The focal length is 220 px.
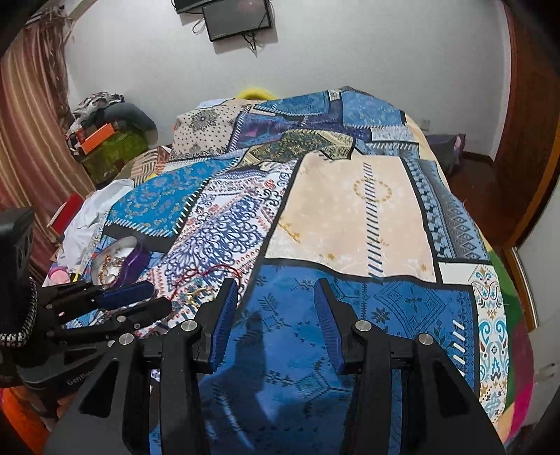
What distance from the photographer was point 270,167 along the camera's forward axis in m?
0.36

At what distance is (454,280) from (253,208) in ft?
0.74

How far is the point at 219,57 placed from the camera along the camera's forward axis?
1063 millimetres

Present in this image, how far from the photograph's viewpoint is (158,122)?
4.751 feet

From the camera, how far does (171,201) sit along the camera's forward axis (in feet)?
1.15

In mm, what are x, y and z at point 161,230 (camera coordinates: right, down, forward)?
(-177, -2, 314)

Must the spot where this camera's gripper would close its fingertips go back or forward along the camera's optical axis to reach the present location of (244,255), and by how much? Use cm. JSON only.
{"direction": "forward", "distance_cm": 7.2}

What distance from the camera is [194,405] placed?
0.04 m

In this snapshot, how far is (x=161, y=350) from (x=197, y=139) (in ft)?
2.14

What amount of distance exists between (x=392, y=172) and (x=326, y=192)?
0.415 ft

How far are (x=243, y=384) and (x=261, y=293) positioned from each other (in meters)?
0.08

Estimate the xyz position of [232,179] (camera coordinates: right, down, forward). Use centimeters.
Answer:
(-6.8, -8.7, 35.1)

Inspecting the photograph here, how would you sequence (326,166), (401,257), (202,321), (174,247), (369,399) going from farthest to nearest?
(326,166), (174,247), (401,257), (202,321), (369,399)

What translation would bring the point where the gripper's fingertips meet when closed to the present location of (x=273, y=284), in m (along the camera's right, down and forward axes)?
(-0.001, 0.006, 0.042)

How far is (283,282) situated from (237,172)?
24.7cm

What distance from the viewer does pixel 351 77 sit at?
1.07 metres

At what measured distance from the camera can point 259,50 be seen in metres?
1.02

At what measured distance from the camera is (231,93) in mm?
1270

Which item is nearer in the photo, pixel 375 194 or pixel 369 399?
pixel 369 399

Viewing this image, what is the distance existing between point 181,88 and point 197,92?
142 millimetres

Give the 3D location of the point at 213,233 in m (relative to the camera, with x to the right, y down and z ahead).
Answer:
(-0.062, 0.002, 0.221)

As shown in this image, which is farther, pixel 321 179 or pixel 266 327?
pixel 321 179

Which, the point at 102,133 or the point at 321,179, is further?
the point at 102,133

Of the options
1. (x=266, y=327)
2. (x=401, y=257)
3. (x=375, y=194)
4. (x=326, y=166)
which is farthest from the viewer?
(x=326, y=166)

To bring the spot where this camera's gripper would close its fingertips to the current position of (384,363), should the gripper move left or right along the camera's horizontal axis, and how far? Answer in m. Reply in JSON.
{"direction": "right", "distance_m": 0.035}

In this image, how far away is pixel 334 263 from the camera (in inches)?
7.12

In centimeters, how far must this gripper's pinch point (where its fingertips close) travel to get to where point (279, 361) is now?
4.5
